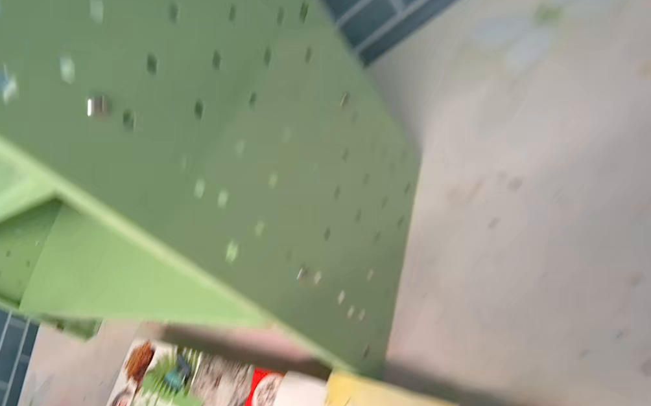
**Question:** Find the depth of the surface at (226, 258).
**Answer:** 9.0in

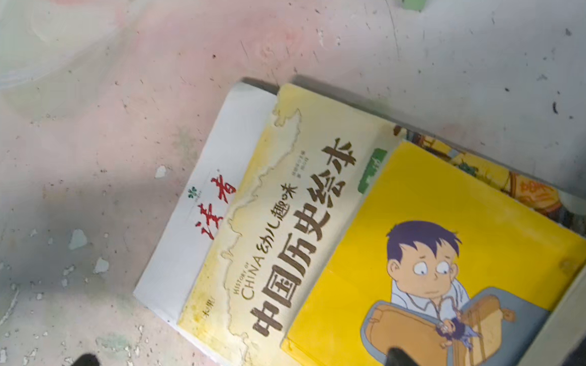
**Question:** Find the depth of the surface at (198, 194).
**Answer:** 10.8in

